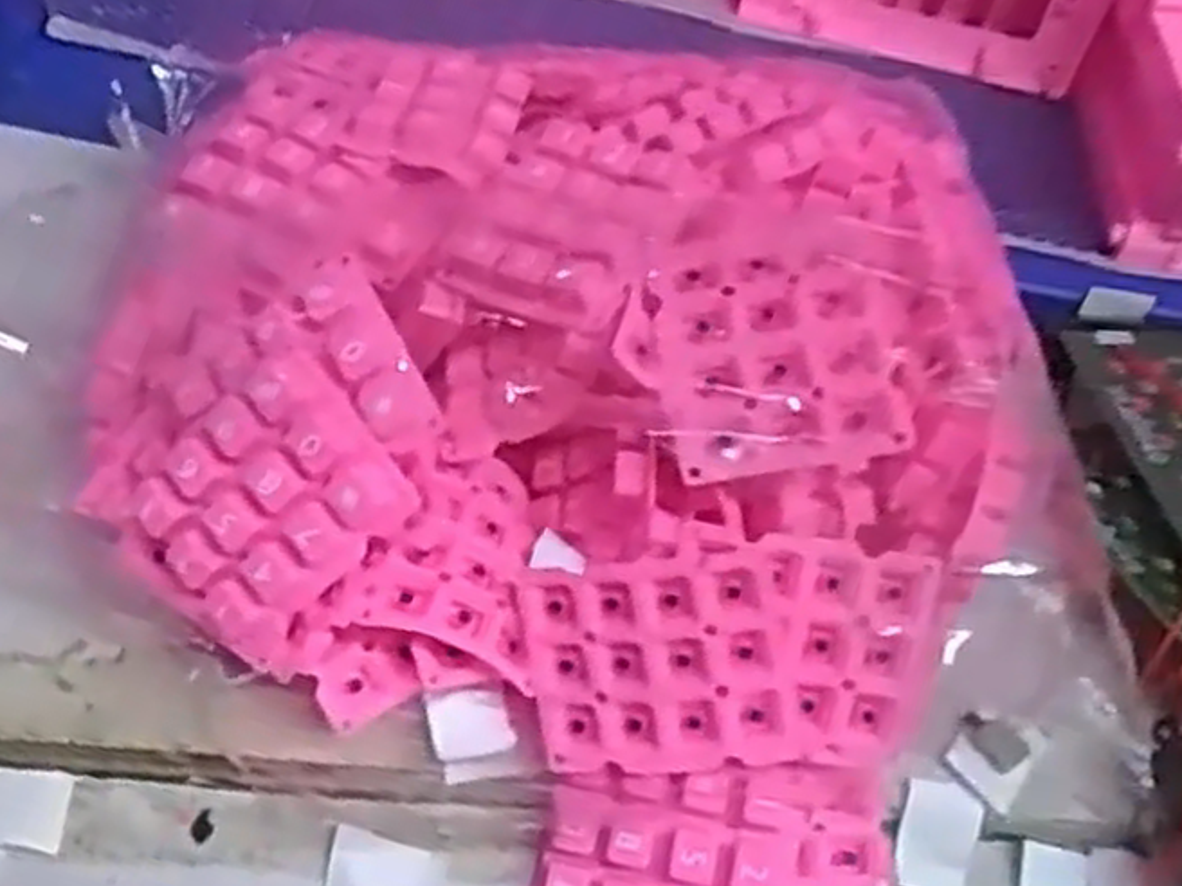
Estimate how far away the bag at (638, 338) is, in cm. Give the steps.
Edges: (83, 434), (1031, 434)
Real size ≈ 25.2 cm
Size in the image = 1031 − 83 = 948 px
Focal length ≈ 1320 px
Depth = focal length × real size / size in the image = 1320 × 25.2 / 948 = 35.1 cm
